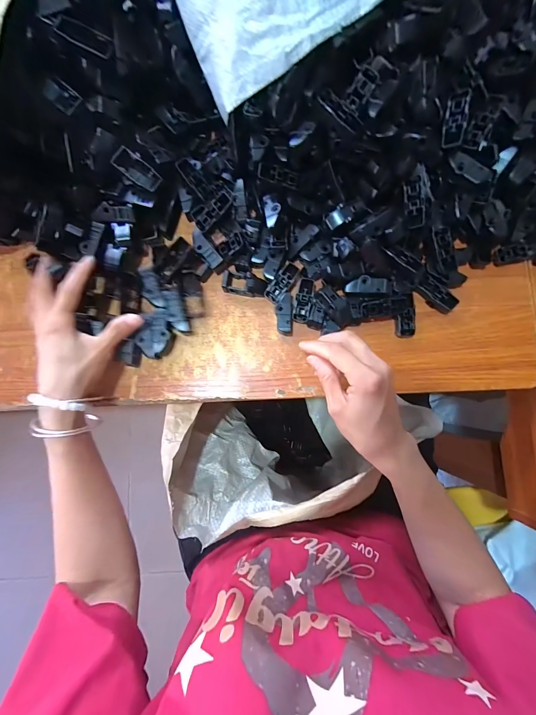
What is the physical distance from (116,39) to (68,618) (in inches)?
20.55

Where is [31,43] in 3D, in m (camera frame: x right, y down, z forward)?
(-0.217, -0.289, 0.275)

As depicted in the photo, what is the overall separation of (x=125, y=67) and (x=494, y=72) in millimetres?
352

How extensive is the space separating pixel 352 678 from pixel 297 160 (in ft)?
1.411

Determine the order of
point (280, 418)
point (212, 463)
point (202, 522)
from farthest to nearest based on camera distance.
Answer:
1. point (280, 418)
2. point (212, 463)
3. point (202, 522)

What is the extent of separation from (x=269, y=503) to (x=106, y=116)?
1.548 ft

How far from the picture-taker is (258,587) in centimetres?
27.3

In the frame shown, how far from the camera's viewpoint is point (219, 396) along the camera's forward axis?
13.25 inches

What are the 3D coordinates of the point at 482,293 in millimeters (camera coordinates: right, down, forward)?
(248, -75, 347)

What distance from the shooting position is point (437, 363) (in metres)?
0.335

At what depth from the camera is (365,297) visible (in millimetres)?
330

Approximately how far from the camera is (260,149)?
30.1 centimetres

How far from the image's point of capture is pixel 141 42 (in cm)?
30.8

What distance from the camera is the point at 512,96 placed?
0.287 m

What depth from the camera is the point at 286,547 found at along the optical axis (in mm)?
317

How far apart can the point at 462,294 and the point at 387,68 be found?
236 mm

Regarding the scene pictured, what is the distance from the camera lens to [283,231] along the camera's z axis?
0.324 metres

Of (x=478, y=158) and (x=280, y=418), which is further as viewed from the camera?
(x=280, y=418)

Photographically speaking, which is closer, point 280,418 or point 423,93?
point 423,93

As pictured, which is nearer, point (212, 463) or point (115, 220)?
point (115, 220)

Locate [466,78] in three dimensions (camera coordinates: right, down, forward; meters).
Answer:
(0.187, -0.262, 0.282)

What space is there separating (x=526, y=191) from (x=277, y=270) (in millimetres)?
275

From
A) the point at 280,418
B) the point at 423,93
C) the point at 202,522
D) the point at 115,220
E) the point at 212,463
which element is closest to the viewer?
the point at 423,93
